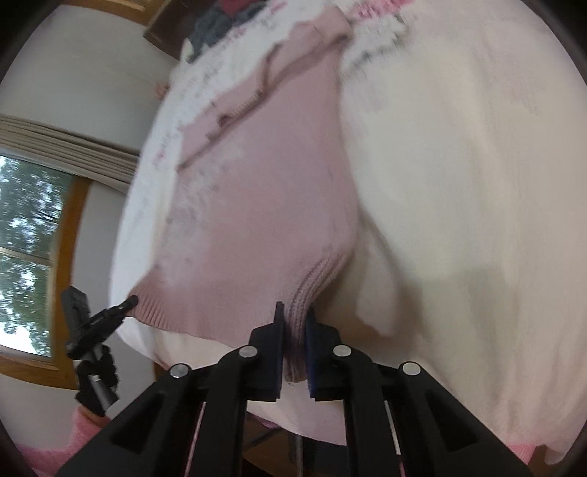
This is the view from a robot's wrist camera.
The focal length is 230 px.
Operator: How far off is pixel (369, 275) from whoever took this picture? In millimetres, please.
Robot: roughly 140 millimetres
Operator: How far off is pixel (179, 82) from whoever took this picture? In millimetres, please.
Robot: roughly 895 millimetres
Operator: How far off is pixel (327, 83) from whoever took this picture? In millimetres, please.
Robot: roughly 194 millimetres
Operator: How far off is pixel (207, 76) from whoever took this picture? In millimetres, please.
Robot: roughly 604 millimetres
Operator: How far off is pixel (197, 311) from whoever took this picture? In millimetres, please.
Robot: roughly 271 millimetres
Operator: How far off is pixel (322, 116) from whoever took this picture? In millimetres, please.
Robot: roughly 187 millimetres
